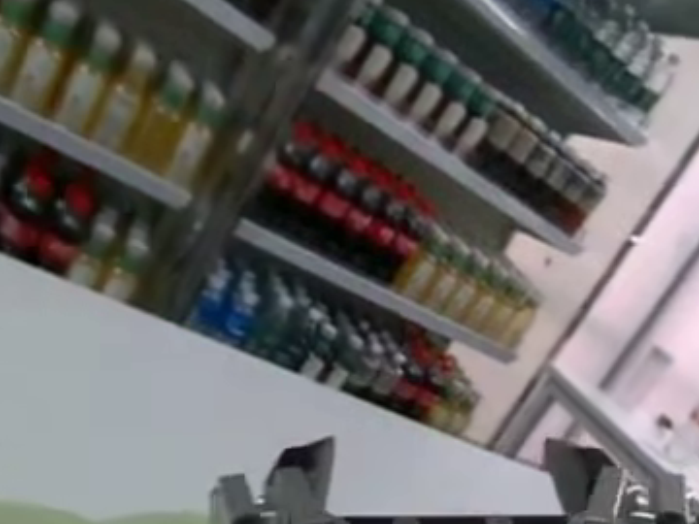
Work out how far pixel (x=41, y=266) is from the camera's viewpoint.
52 inches.
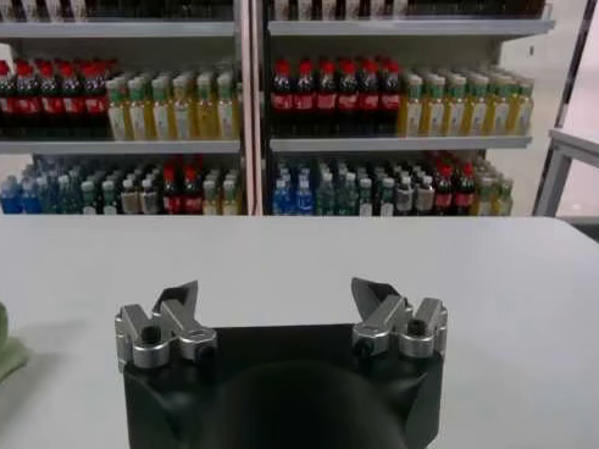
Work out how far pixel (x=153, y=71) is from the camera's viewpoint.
58 inches.
